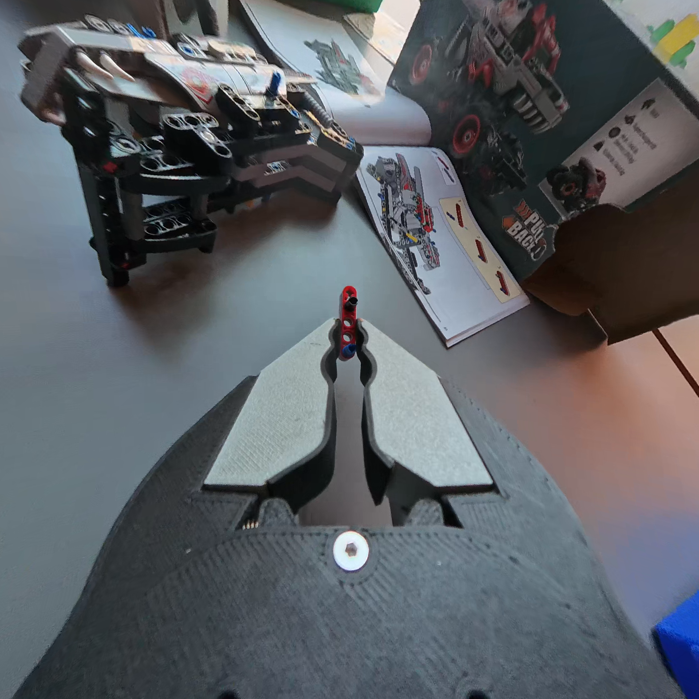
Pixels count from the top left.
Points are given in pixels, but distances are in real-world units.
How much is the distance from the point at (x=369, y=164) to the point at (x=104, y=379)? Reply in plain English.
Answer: It's about 232 mm.
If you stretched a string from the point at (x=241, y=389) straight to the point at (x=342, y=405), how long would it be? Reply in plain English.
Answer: Best guess: 84 mm.
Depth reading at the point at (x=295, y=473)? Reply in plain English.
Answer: Estimated at 67 mm.
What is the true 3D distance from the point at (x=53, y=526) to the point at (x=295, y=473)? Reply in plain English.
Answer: 108 mm
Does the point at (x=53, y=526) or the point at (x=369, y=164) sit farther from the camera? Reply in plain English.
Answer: The point at (x=369, y=164) is the farther one.
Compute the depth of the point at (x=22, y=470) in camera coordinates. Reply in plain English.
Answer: Estimated at 108 mm.
